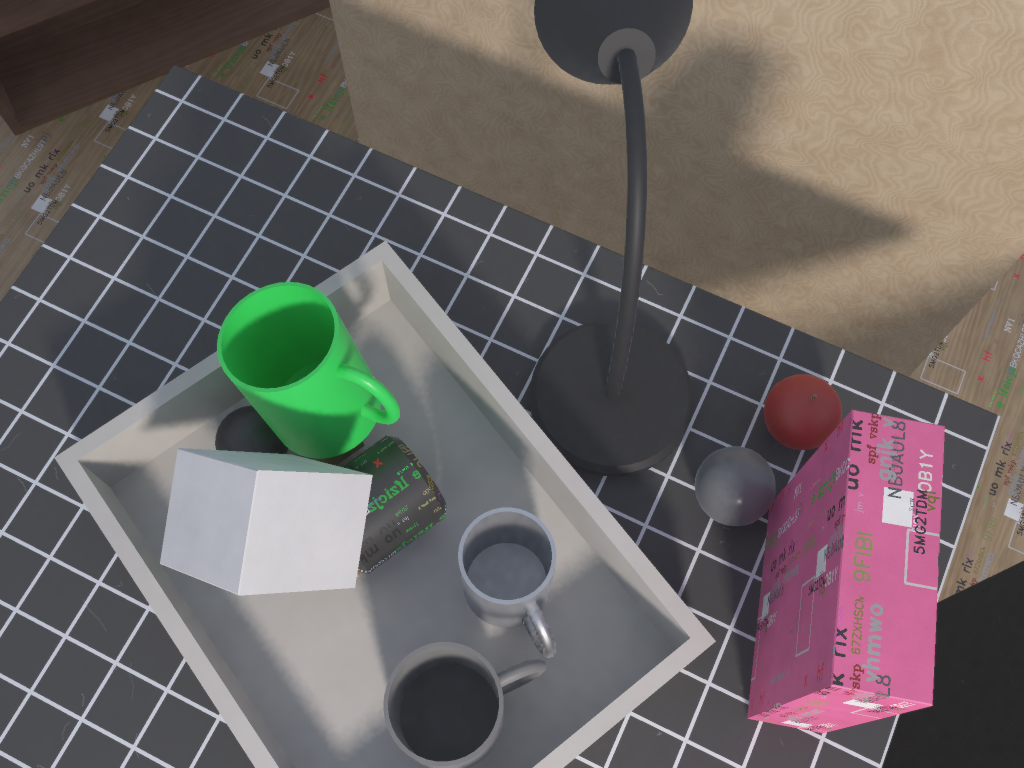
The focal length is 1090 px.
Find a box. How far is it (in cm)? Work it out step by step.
Location: (265, 521)
Endpoints: (168, 509), (361, 539)
Size in pixels = √((361 − 168)² + (539 − 509)²) = 195 px
Actual size ≈ 12.9 cm
Distance = focal length × actual size ÷ size in pixels = 1090 × 12.9 ÷ 195 = 72.1 cm
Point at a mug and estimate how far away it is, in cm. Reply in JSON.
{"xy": [509, 571], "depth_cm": 84.6}
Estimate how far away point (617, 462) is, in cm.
86.8
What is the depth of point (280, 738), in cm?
80.4
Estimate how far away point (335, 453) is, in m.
0.820
